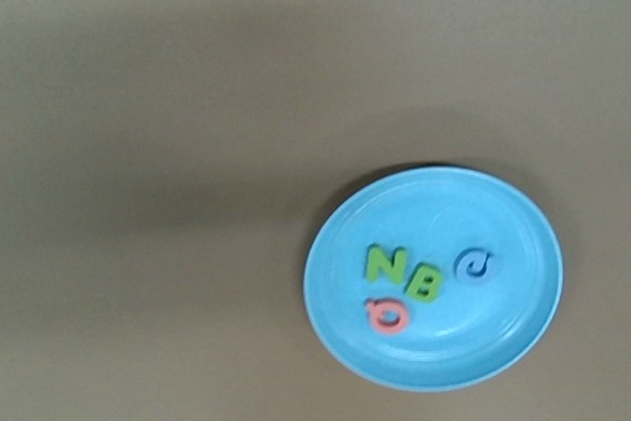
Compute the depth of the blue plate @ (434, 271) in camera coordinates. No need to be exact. It's 44 cm away.
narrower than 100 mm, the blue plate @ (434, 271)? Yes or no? no
